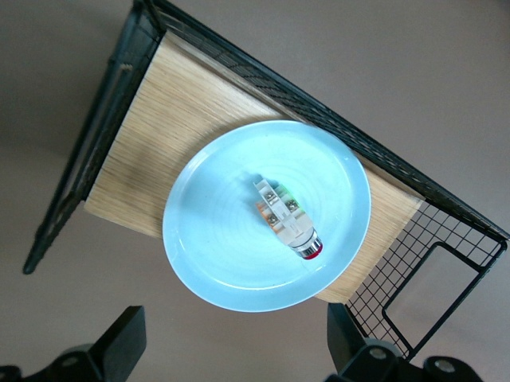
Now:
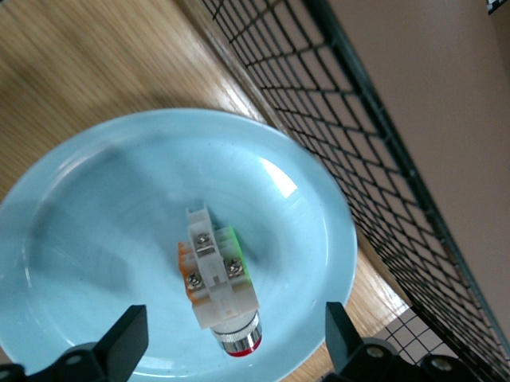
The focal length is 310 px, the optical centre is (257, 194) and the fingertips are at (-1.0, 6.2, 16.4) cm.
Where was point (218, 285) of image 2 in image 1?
[286, 218]
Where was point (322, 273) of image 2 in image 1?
[350, 195]
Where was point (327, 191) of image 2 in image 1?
[333, 143]
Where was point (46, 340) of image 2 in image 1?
[202, 279]
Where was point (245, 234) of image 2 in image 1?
[292, 186]
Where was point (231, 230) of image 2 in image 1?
[283, 186]
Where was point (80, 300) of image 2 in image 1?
[211, 254]
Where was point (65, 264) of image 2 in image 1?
[198, 235]
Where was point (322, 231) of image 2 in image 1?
[340, 169]
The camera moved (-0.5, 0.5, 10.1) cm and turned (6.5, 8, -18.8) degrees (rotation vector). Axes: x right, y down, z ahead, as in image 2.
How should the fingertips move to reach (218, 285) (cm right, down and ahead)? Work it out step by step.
In image 1: (286, 218)
Lens distortion: small
With the camera's turn undone = (286, 218) rotated by (-6.5, -8, 18.8) degrees = (228, 254)
Parallax in y = 254 - 285 = -31 px
Pixels from centre = 254 - 194 = 60 px
Depth = (focal length × move down - pixels from centre × move ahead) / parallax = (310 × 0.5 - 60 × 10.1) / (-31) = (155 - 606) / (-31) = -451 / (-31) = 14.5 cm
Right of the camera = (x - centre x) × depth / focal length = (218 - 257) × 14.5 / 310 = -1.8 cm
Down from the camera = (y - centre y) × depth / focal length = (285 - 194) × 14.5 / 310 = 4.3 cm
From the fingertips = (right, down, depth) - fingertips = (-1.8, 4.3, 14.5) - (-1.0, 6.2, 16.4) = (-0.8, -1.9, -1.9) cm
Would the fingertips close on that exact spot? no
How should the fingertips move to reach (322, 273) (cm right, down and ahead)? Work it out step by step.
In image 1: (350, 195)
Lens distortion: small
With the camera's turn undone = (350, 195) rotated by (-6.5, -8, 18.8) degrees = (295, 252)
Parallax in x = 295 - 322 = -27 px
Pixels from centre = 295 - 257 = 38 px
Depth = (focal length × move right - pixels from centre × move ahead) / parallax = (310 × (-0.5) - 38 × 10.1) / (-27) = (-155 - 383.8) / (-27) = -538.8 / (-27) = 20.0 cm
Right of the camera = (x - centre x) × depth / focal length = (322 - 257) × 20.0 / 310 = 4.2 cm
Down from the camera = (y - centre y) × depth / focal length = (273 - 194) × 20.0 / 310 = 5.1 cm
From the fingertips = (right, down, depth) - fingertips = (4.2, 5.1, 20.0) - (-1.0, 6.2, 16.4) = (5.2, -1.1, 3.6) cm
Would the fingertips close on that exact spot? no
